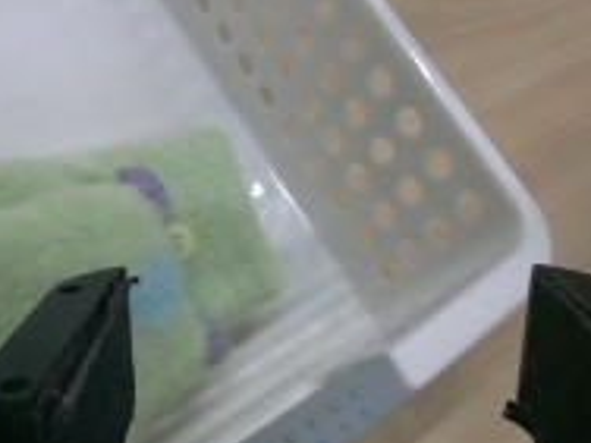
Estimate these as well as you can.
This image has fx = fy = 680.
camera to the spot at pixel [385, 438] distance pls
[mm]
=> Looks like 227 mm.
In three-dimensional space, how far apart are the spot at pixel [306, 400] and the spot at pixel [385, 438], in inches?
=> They're about 4.0 in apart.
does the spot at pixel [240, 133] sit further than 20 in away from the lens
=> No.
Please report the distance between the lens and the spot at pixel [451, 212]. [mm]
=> Approximately 202 mm.
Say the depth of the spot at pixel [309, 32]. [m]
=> About 0.220 m.
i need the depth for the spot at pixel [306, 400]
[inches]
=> It's roughly 5.3 in from the lens.
